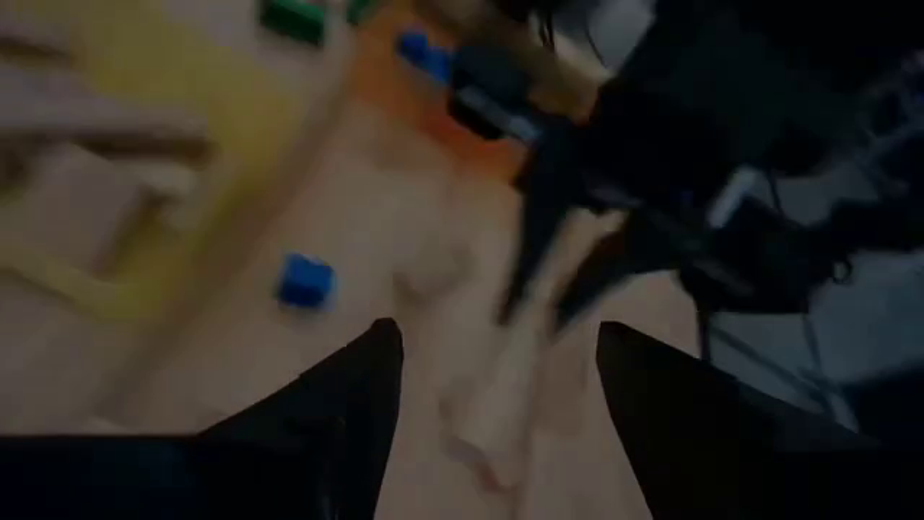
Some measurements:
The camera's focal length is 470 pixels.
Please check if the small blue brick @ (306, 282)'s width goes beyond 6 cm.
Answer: no
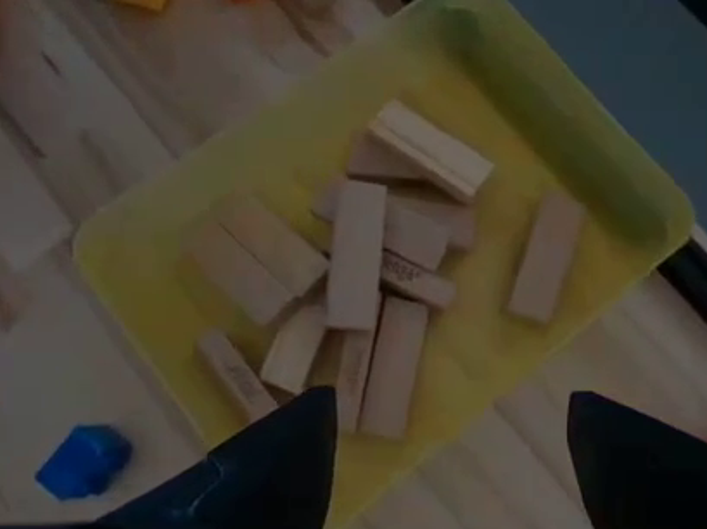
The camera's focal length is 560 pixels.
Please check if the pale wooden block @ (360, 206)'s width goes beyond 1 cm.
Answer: yes
